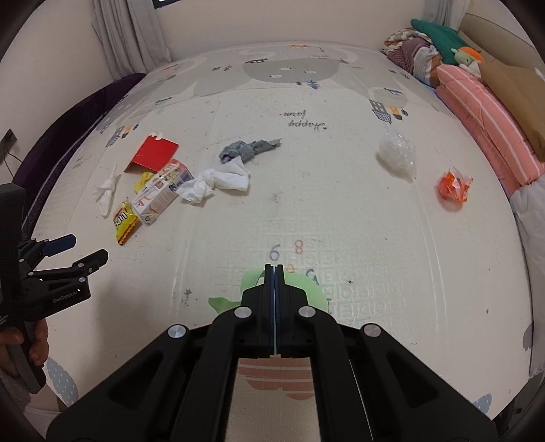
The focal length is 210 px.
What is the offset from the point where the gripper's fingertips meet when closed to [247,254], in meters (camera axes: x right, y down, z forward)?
(-0.036, 0.014, 0.166)

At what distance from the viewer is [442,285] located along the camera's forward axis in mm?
235

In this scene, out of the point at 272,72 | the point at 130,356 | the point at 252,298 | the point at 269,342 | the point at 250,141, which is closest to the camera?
the point at 269,342

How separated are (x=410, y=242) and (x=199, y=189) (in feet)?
1.156

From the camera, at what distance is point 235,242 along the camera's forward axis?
0.305 m

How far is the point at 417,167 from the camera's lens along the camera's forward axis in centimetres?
35.2

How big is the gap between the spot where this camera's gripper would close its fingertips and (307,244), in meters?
0.174

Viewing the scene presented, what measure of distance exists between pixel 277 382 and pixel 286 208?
0.254 m

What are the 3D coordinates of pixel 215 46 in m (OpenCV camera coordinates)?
(-0.373, -1.138, 0.996)

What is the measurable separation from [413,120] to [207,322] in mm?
657

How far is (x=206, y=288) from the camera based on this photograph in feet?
0.892

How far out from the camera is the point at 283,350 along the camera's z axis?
0.227 feet

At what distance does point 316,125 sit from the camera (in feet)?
1.397

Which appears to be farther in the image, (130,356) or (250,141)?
(250,141)

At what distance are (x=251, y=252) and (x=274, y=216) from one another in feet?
0.220

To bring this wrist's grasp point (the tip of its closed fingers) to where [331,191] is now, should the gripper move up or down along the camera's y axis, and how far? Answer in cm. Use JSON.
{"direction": "up", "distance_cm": 8.2}

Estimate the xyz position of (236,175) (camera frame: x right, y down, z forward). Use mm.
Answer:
(-60, -74, 350)

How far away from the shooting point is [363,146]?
38.4 centimetres

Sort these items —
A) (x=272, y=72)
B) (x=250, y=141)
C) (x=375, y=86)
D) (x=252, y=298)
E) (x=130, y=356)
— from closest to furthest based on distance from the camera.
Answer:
(x=252, y=298)
(x=130, y=356)
(x=250, y=141)
(x=375, y=86)
(x=272, y=72)

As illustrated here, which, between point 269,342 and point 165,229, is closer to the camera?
point 269,342

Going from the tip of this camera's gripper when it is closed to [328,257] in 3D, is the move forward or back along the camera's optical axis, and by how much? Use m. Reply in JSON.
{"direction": "forward", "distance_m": 0.153}

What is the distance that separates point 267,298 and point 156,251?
0.283 metres

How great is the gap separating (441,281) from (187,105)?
728 millimetres

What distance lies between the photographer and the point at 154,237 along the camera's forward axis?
12.54 inches

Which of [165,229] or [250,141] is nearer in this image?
[165,229]

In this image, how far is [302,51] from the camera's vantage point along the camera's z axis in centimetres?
79.7

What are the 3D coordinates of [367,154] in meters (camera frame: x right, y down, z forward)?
(0.189, -0.128, 0.372)
